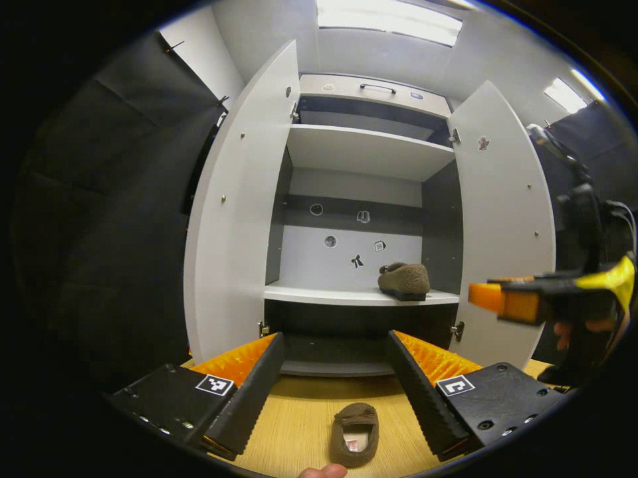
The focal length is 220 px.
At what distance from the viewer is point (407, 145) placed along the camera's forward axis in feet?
1.757

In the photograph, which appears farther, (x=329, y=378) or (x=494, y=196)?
(x=329, y=378)

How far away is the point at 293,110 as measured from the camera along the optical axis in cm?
53.4

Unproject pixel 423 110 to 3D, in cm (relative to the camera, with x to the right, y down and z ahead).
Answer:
(34.3, -51.1, 54.0)

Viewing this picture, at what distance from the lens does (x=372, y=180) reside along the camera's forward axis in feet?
2.465

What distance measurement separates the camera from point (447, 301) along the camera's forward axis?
1.383 feet

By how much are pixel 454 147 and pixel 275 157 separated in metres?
0.534

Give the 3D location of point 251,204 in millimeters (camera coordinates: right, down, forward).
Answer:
(-117, -67, 347)

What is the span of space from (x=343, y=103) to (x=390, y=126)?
0.700 feet

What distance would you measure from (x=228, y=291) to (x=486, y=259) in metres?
0.511

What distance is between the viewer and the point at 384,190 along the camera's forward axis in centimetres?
74.8

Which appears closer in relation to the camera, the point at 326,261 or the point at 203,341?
the point at 203,341

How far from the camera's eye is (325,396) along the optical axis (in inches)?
15.65

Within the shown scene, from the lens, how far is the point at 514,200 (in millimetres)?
286

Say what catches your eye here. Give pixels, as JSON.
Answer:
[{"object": "floor", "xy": [298, 424]}]

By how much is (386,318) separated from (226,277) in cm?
59.1

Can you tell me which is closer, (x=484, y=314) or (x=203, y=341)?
(x=203, y=341)

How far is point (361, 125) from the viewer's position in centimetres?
70.9
